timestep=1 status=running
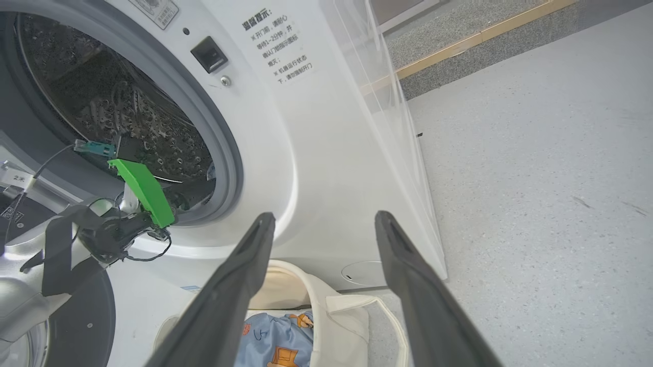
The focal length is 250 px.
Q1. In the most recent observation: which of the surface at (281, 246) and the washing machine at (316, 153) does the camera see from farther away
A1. The surface at (281, 246).

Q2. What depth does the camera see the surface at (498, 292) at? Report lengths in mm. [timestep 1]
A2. 399 mm.

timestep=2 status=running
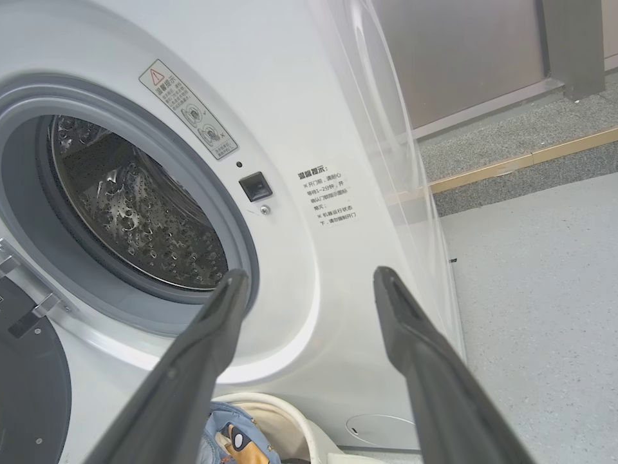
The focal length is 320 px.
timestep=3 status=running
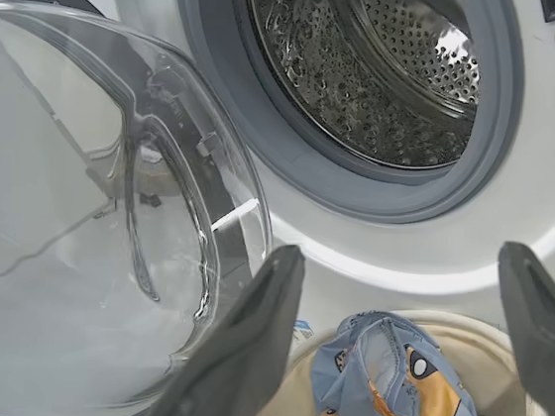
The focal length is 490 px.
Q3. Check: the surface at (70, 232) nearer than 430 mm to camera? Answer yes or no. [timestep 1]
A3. Yes.

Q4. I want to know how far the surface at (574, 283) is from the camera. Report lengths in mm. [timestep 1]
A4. 358 mm.

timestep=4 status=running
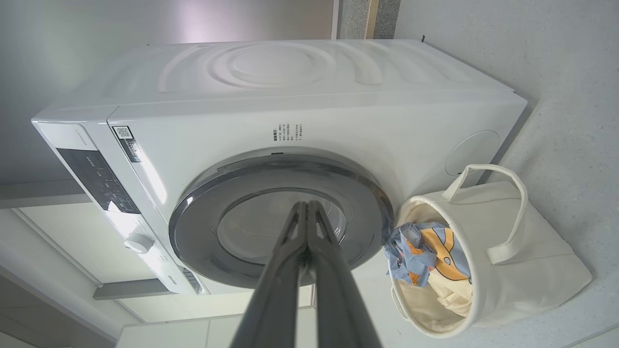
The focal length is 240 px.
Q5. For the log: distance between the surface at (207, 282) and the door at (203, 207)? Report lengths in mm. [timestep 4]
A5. 365 mm.

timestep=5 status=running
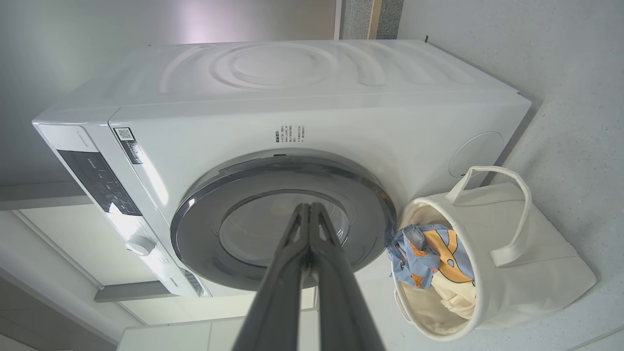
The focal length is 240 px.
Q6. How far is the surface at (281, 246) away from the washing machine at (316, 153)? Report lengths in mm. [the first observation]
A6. 203 mm.

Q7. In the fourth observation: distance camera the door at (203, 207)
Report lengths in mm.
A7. 433 mm.

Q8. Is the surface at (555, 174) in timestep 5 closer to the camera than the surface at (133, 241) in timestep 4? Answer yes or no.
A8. Yes.

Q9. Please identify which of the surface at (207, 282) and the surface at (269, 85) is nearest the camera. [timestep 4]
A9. The surface at (269, 85).

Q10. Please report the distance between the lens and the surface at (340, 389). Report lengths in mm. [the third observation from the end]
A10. 437 mm.

